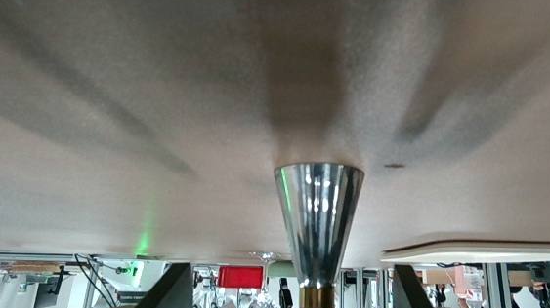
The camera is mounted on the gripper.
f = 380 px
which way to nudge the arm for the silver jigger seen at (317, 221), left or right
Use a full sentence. In this image, the silver jigger seen at (317, 221) sits on the gripper's right.
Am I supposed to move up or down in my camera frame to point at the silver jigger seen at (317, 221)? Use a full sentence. To aim directly at the silver jigger seen at (317, 221), the end effector must shift, in its own camera frame, up.
